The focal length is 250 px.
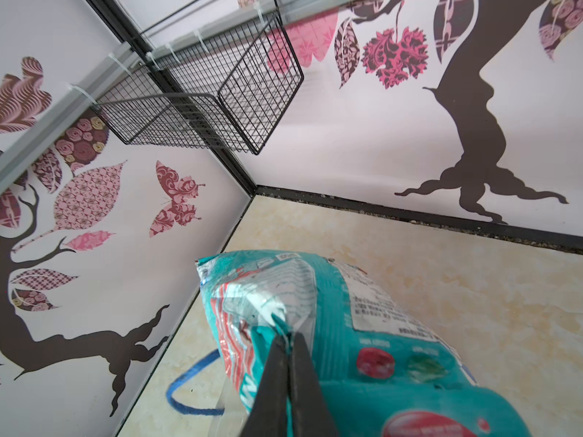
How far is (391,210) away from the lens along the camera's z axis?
1.851ft

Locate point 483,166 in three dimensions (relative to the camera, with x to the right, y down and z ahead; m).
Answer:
(0.315, -0.079, 0.402)

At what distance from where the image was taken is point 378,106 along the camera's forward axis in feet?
1.308

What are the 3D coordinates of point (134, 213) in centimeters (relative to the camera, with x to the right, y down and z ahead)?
(-35.3, -1.0, 54.8)

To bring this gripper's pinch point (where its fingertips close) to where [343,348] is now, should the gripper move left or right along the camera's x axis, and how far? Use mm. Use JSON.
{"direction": "right", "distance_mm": 20}

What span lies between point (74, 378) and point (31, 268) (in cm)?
24.7

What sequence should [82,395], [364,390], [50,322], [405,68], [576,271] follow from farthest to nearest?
[82,395] → [50,322] → [576,271] → [405,68] → [364,390]

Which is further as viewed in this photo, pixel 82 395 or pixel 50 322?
pixel 82 395

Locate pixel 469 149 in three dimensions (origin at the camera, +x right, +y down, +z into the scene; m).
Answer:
(0.285, -0.103, 0.390)

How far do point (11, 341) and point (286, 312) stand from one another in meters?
0.613

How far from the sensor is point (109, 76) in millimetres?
431

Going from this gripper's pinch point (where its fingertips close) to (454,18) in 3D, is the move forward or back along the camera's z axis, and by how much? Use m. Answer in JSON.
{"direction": "forward", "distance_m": 0.174}

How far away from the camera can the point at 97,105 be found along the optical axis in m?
0.423

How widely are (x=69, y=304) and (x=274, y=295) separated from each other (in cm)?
59.1

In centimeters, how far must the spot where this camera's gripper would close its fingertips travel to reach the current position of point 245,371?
2.5

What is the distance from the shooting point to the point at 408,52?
317mm

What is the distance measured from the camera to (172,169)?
0.597 metres

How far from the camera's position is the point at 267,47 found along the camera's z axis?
0.377 metres

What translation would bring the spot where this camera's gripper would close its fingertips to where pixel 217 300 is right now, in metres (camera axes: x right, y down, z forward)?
(-0.036, -0.011, 0.023)

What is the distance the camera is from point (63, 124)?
399mm

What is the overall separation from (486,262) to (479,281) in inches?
1.41

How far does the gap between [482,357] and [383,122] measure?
37.0 cm

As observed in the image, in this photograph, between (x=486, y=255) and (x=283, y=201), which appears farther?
(x=283, y=201)

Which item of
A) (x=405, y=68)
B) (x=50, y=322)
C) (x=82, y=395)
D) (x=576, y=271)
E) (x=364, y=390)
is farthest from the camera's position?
(x=82, y=395)

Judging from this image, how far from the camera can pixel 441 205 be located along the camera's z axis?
506mm

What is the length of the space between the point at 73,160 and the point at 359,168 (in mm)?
556

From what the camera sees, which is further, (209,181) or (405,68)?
(209,181)
